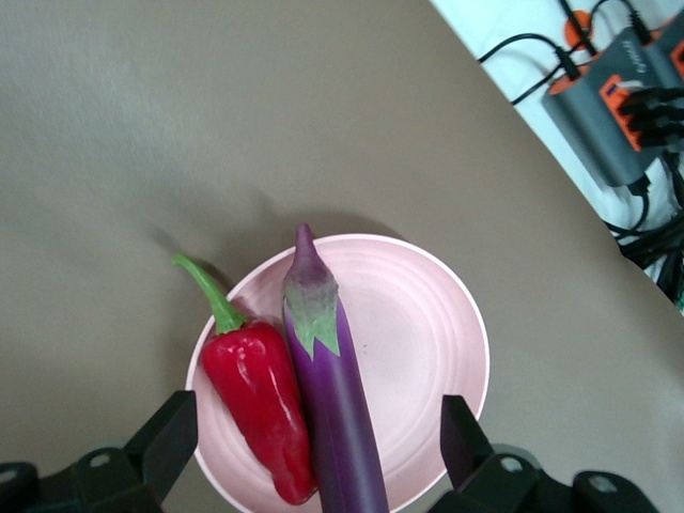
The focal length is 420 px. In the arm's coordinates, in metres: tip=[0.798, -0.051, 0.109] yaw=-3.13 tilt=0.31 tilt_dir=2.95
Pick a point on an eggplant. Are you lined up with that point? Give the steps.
Eggplant: pixel (345, 456)
Spot straight below the gripper: (290, 358)
Offset right in the image ≈ 0.026 m
Offset up in the image ≈ -0.056 m
Image right, in the arm's axes = (cos(yaw), sin(yaw)) = (cos(-3.13), sin(-3.13)) = (-1.000, -0.012)
Image up, in the arm's axes = (-sin(yaw), cos(yaw)) = (0.012, -1.000)
Move = offset right × image right + offset up × image up = 0.026 × (-1.000, -0.012) + (-0.056) × (0.012, -1.000) = (-0.027, 0.056) m
Goal = tip + move = (0.798, -0.051) + (-0.027, 0.056) = (0.771, 0.005) m
Length of the move = √((-0.027)² + 0.056²) = 0.062 m
Lined up (within 0.02 m)? 0.062 ≥ 0.02, so no
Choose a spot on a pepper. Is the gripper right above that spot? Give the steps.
Pepper: pixel (246, 358)
Spot straight below the gripper: (290, 358)
Offset right in the image ≈ -0.024 m
Offset up in the image ≈ 0.005 m
Image right, in the arm's axes = (cos(yaw), sin(yaw)) = (cos(-3.13), sin(-3.13)) = (-1.000, -0.012)
Image up, in the arm's axes = (-sin(yaw), cos(yaw)) = (0.012, -1.000)
Move = offset right × image right + offset up × image up = -0.024 × (-1.000, -0.012) + 0.005 × (0.012, -1.000) = (0.024, -0.005) m
Goal = tip + move = (0.798, -0.051) + (0.024, -0.005) = (0.822, -0.056) m
Length of the move = √(0.024² + (-0.005)²) = 0.025 m
Lined up (within 0.02 m)? 0.025 ≥ 0.02, so no
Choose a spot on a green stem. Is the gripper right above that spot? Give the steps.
Green stem: pixel (229, 320)
Spot straight below the gripper: (290, 358)
Offset right in the image ≈ -0.031 m
Offset up in the image ≈ 0.024 m
Image right, in the arm's axes = (cos(yaw), sin(yaw)) = (cos(-3.13), sin(-3.13)) = (-1.000, -0.012)
Image up, in the arm's axes = (-sin(yaw), cos(yaw)) = (0.012, -1.000)
Move = offset right × image right + offset up × image up = -0.031 × (-1.000, -0.012) + 0.024 × (0.012, -1.000) = (0.031, -0.024) m
Goal = tip + move = (0.798, -0.051) + (0.031, -0.024) = (0.829, -0.075) m
Length of the move = √(0.031² + (-0.024)²) = 0.039 m
Lined up (within 0.02 m)? 0.039 ≥ 0.02, so no
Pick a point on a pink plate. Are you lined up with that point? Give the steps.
Pink plate: pixel (417, 325)
Spot straight below the gripper: (290, 358)
Offset right in the image ≈ 0.096 m
Offset up in the image ≈ -0.003 m
Image right, in the arm's axes = (cos(yaw), sin(yaw)) = (cos(-3.13), sin(-3.13)) = (-1.000, -0.012)
Image up, in the arm's axes = (-sin(yaw), cos(yaw)) = (0.012, -1.000)
Move = offset right × image right + offset up × image up = 0.096 × (-1.000, -0.012) + (-0.003) × (0.012, -1.000) = (-0.096, 0.002) m
Goal = tip + move = (0.798, -0.051) + (-0.096, 0.002) = (0.702, -0.049) m
Length of the move = √((-0.096)² + 0.002²) = 0.096 m
Lined up (within 0.02 m)? 0.096 ≥ 0.02, so no
